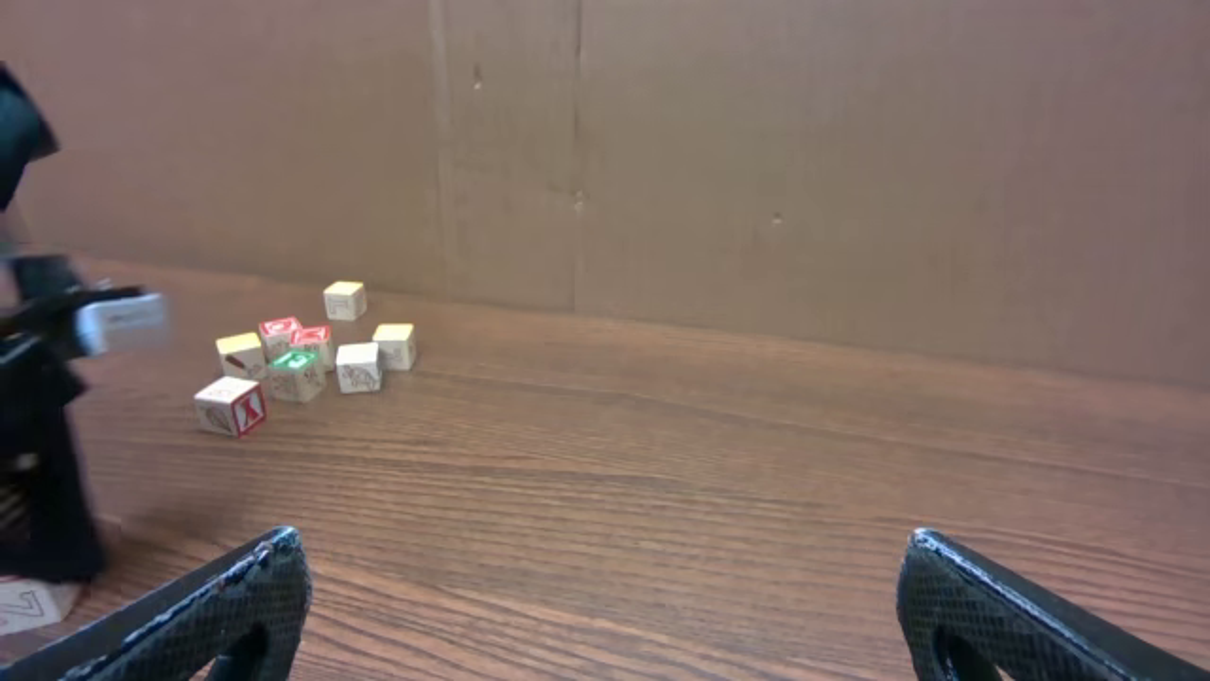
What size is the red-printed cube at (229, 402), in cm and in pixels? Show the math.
Actual size: about 4.1 cm
Endpoints: (229, 377), (229, 434)
Size in the image = 434 - 377 = 57 px
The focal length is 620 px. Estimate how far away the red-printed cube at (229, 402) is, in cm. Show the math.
Distance from the camera = focal length * actual size / size in the image = 620 * 4.1 / 57 = 44.6 cm
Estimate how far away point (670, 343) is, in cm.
59.2
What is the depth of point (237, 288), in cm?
69.2
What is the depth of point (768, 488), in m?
0.40
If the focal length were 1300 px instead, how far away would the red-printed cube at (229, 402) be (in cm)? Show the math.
Distance from the camera = focal length * actual size / size in the image = 1300 * 4.1 / 57 = 93.5 cm
